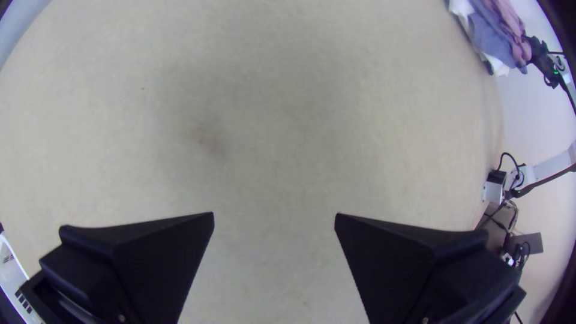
between pixel [135, 103] and pixel [193, 262] which is further from camera

pixel [135, 103]

Compute the norm of the vector from pixel [419, 38] to pixel [421, 148]. In inches, please. No need to be exact.

about 6 in

Say which is nearer to the lens: pixel [421, 148] or pixel [307, 205].

pixel [307, 205]

Distance, pixel [336, 107] to pixel [330, 233]? In inches, please. No need to be exact.

about 5 in

Less than 9 in between the lens and pixel [336, 107]? (Y/N)

Y

